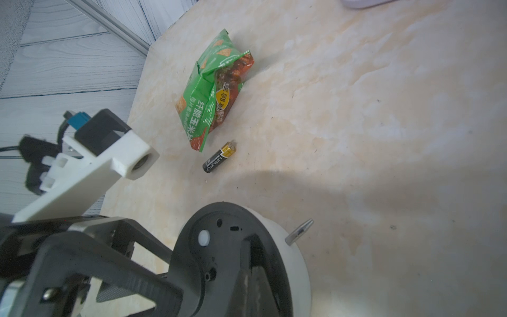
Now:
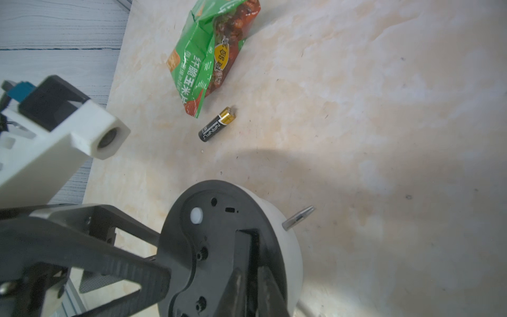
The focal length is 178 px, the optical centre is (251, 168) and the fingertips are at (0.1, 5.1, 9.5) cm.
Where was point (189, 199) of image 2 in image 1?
[197, 222]
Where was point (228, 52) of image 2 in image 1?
[229, 95]
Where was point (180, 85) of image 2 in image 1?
[186, 125]
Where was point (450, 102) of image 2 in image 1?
[423, 139]
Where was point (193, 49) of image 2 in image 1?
[197, 95]
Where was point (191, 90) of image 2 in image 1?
[196, 128]
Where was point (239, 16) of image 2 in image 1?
[236, 67]
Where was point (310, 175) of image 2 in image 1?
[303, 205]
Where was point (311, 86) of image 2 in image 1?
[301, 124]
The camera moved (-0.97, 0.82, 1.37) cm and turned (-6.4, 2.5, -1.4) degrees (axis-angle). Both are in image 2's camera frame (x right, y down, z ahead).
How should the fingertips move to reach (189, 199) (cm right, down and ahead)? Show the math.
Same point in image 1: (197, 222)
Lens distortion: small
With the camera's turn undone = (197, 222) rotated by (6.4, -2.5, 1.4) degrees = (189, 200)
Shift in y = 200 − 199 = 1 px, too small to triangulate
Estimated depth ≈ 13.7 cm
Right of the camera ≈ -4.8 cm
Down from the camera ≈ 2.2 cm
Offset = (right, down, depth) − fingertips = (-4.8, 2.2, 13.7) − (0.1, 5.1, 9.5) = (-4.9, -2.9, 4.2) cm
Would the fingertips close on that exact spot? no
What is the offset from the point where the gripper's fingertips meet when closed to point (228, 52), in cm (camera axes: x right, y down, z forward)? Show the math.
Same point in image 1: (229, 95)
Lens distortion: small, but non-square pixels can throw off triangulation
Estimated depth ≈ 19.5 cm
Right of the camera ≈ -2.5 cm
Down from the camera ≈ -11.9 cm
Offset = (right, down, depth) − fingertips = (-2.5, -11.9, 19.5) − (0.1, 5.1, 9.5) = (-2.6, -17.0, 10.0) cm
Would the fingertips close on that exact spot? no
